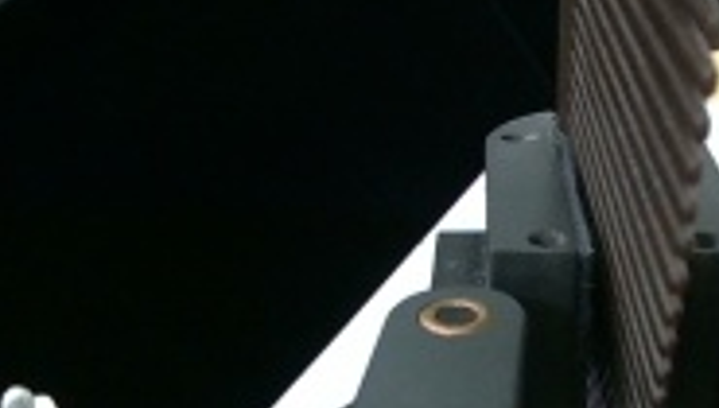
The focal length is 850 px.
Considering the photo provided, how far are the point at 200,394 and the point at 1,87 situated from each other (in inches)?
18.55

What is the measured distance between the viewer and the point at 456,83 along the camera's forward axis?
4.641 feet

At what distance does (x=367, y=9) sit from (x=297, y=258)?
0.398m

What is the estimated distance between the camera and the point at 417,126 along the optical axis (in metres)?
1.379

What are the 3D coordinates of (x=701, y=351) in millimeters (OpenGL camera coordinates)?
(34, -15, -79)

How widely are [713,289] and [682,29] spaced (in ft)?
0.102

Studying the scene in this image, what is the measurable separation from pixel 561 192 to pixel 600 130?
1.5 centimetres

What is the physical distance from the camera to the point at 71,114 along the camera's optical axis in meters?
1.157

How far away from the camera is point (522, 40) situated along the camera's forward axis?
147.0 centimetres

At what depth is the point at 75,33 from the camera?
115.1 cm

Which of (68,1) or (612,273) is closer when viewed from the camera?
(612,273)

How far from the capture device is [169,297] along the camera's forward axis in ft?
4.004

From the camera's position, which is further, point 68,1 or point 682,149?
point 68,1

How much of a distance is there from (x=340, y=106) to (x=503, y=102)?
1.017 ft

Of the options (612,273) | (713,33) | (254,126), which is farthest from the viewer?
(254,126)

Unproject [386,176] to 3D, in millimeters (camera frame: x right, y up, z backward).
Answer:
(49, 43, -1357)

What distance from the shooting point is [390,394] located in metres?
0.067

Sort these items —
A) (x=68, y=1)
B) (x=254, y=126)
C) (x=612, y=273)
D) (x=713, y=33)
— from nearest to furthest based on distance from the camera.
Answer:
(x=713, y=33)
(x=612, y=273)
(x=68, y=1)
(x=254, y=126)

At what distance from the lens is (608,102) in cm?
8.1

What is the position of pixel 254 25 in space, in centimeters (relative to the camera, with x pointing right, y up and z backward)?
(-14.1, 25.5, -125.4)

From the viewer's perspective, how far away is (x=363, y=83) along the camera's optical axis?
1.335 m

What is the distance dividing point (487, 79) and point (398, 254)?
0.341 meters
